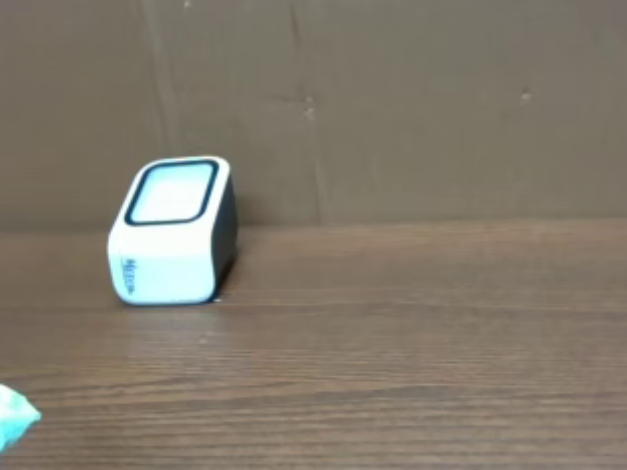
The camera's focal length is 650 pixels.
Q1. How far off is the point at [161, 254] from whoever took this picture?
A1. From where the picture was taken, the point at [161, 254] is about 51.8 centimeters away.

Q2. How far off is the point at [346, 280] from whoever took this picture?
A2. From where the picture was taken, the point at [346, 280] is about 54.1 centimeters away.

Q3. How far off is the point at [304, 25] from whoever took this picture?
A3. From where the picture was taken, the point at [304, 25] is about 58.4 centimeters away.

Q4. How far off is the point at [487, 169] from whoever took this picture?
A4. From where the picture was taken, the point at [487, 169] is about 59.9 centimeters away.

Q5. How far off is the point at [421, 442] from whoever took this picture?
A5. From where the picture was taken, the point at [421, 442] is about 35.6 centimeters away.

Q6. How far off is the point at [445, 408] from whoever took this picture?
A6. From where the picture was taken, the point at [445, 408] is about 38.0 centimeters away.

